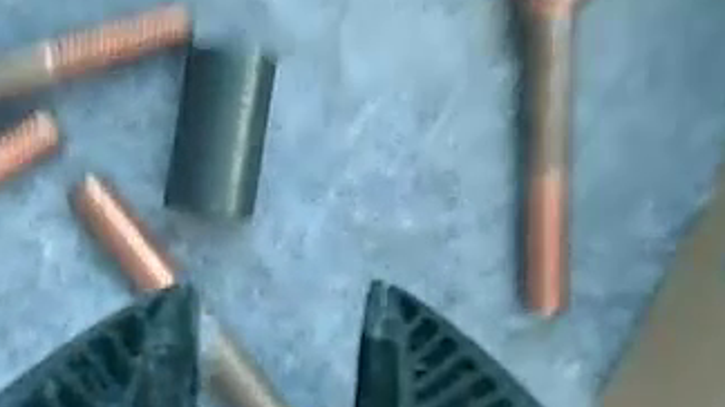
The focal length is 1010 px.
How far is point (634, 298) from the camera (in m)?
0.211
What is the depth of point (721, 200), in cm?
20.8
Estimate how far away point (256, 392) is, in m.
0.194
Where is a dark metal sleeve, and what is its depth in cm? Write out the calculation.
Location: (224, 115)
Opposite edges: (207, 216), (233, 48)
Apparent size = √((233 − 207)² + (216 − 48)²) = 170 px
Actual size ≈ 3.3 cm
Distance = focal length × actual size ÷ apparent size = 1010 × 3.3 ÷ 170 = 19.6 cm
